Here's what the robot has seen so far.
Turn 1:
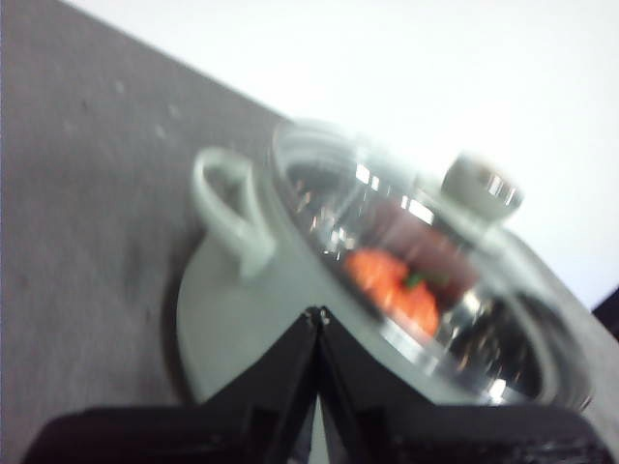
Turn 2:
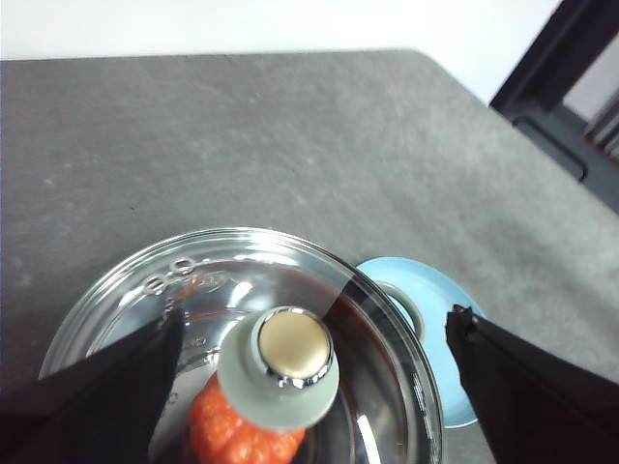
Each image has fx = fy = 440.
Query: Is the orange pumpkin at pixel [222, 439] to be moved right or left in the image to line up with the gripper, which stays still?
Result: Right
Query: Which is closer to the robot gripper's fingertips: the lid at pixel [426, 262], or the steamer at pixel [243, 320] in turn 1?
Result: The steamer
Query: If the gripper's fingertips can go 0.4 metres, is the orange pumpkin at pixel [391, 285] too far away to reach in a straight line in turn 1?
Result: No
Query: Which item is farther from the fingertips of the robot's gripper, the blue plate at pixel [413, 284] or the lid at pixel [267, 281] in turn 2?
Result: The blue plate
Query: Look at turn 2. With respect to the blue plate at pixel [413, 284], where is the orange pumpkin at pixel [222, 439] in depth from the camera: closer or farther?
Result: Closer
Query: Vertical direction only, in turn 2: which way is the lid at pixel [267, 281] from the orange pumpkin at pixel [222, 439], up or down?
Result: Up
